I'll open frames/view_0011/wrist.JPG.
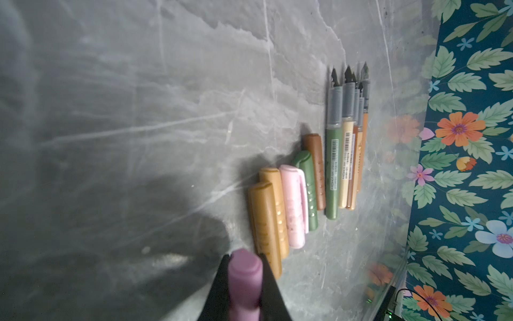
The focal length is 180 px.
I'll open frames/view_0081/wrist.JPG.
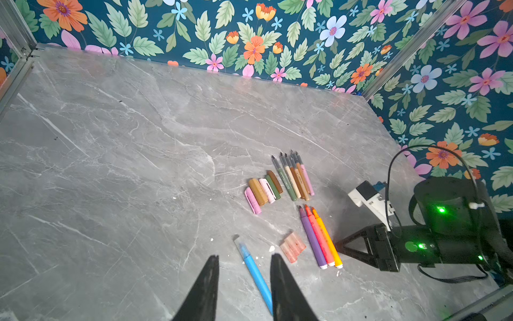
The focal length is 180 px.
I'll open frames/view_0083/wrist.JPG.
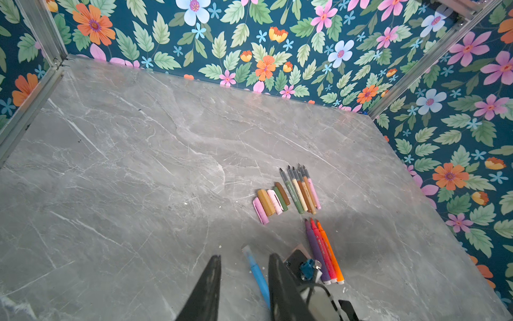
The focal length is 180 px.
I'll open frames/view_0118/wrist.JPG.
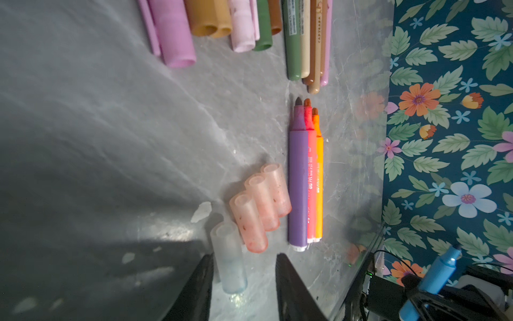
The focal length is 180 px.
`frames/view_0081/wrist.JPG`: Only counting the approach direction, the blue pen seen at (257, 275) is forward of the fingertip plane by fourteen centimetres.
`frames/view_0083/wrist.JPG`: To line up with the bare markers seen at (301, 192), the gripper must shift right.
